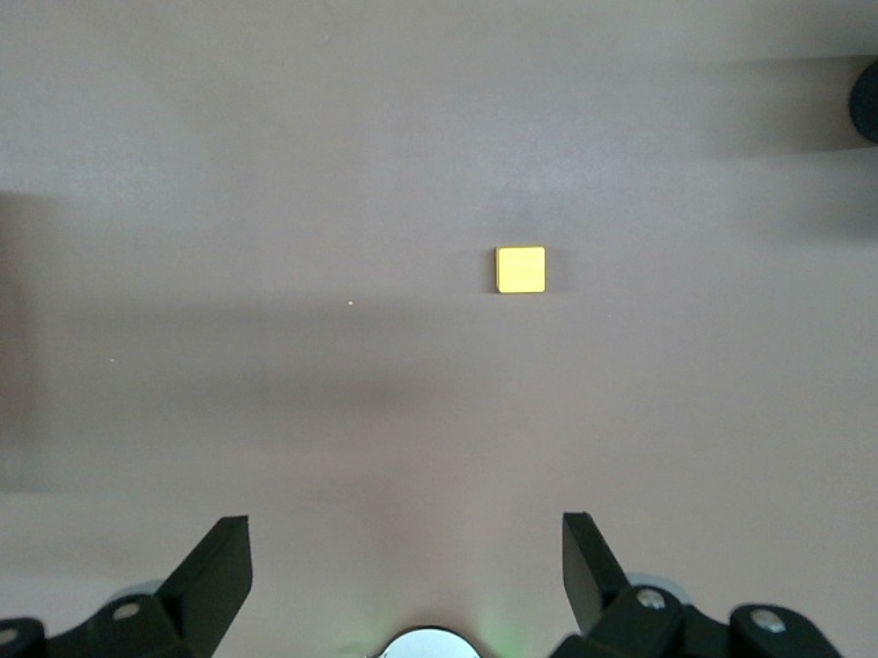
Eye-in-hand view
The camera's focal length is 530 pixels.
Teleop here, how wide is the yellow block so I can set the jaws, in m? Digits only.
0.052
